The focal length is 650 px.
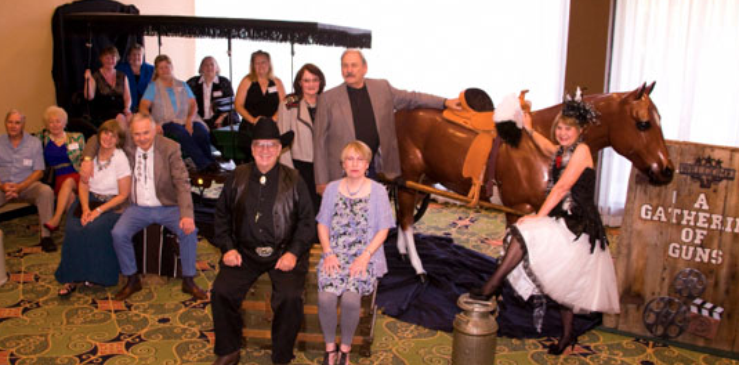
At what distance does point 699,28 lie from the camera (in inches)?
266

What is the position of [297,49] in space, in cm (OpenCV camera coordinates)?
(-100, -185, 908)

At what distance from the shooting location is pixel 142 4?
916 centimetres

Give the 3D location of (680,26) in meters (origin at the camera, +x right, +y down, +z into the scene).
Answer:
(3.23, -1.62, 6.83)

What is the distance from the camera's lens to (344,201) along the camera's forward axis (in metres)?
3.99

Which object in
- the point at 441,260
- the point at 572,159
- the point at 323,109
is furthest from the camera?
the point at 441,260

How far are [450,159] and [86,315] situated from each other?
2.97 m

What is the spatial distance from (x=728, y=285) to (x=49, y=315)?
15.4 feet

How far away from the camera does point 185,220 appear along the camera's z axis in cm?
487

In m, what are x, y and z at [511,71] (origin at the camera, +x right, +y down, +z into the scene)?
(1.69, -1.32, 7.78)

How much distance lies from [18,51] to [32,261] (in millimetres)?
2793

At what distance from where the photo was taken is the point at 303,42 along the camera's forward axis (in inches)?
250

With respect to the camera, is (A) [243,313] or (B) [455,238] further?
(B) [455,238]

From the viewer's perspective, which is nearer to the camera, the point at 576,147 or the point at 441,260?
the point at 576,147

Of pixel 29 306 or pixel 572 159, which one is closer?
pixel 572 159

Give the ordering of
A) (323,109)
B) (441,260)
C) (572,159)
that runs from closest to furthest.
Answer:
(572,159) → (323,109) → (441,260)

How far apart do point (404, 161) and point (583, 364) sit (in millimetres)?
2230

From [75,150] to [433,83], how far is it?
13.9ft

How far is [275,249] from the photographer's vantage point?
402 centimetres

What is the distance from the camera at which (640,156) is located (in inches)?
170

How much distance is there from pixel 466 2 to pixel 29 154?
16.6ft

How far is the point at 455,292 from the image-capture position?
17.2 ft

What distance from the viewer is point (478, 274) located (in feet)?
18.6
